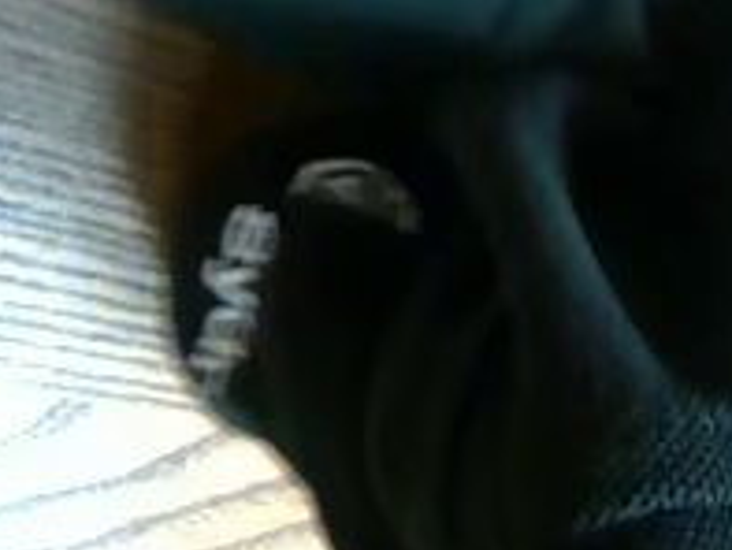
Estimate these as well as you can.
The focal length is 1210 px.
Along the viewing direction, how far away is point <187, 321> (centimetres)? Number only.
20.9
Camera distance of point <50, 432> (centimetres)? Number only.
21.7
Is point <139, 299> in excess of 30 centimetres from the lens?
no
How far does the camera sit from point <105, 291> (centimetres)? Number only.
20.8
